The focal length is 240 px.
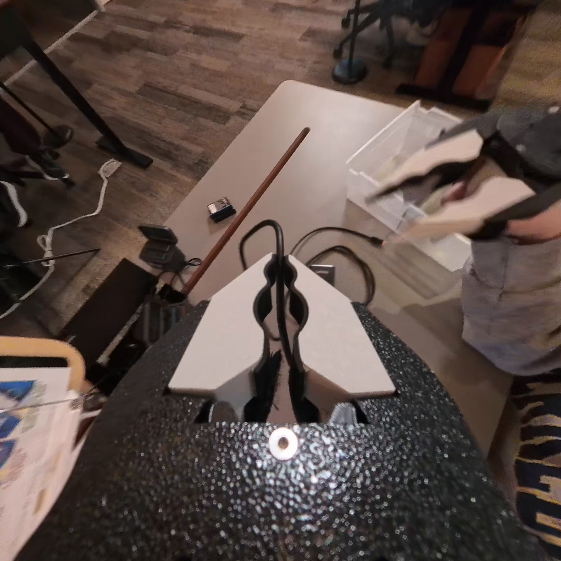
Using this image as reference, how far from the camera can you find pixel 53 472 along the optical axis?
267 mm

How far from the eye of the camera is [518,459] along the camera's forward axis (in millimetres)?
335

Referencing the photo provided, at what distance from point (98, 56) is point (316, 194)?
10.574 feet

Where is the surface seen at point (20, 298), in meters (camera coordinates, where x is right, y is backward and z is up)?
(-1.560, -1.410, -0.108)

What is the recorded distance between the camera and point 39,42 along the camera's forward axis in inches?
94.69

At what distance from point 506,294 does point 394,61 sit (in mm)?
2216

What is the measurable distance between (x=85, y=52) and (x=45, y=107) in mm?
782

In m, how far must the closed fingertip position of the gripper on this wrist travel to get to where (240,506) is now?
0.12

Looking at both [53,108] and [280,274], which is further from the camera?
[53,108]

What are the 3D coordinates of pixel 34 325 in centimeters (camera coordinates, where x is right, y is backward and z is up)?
(-140.4, -134.3, -25.6)

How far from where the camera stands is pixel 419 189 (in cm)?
23.0

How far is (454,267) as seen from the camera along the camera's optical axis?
17.33 inches

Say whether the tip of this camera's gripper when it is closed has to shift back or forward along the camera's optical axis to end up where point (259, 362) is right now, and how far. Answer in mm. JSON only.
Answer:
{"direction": "back", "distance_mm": 81}

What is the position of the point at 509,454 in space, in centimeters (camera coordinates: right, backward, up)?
(34.1, -35.0, -25.9)

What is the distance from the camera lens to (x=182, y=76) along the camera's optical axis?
6.569 feet

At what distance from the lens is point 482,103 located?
143.6cm

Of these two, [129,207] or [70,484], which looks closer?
[70,484]

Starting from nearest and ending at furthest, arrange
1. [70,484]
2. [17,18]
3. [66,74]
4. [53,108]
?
[70,484] → [17,18] → [53,108] → [66,74]

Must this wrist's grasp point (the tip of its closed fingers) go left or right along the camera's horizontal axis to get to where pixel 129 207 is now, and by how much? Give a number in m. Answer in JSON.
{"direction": "left", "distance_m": 1.015}

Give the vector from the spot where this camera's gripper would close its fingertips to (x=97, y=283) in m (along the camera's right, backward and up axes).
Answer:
(-1.089, -1.248, -0.035)

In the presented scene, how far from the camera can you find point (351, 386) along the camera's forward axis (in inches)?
2.55

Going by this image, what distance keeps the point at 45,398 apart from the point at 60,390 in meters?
0.01

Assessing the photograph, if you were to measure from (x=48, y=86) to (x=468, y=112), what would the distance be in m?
3.54

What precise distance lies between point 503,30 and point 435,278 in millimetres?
1919

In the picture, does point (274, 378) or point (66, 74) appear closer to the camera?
point (274, 378)

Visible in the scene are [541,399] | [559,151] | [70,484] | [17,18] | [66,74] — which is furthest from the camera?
[66,74]

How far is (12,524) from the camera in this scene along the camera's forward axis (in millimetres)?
238
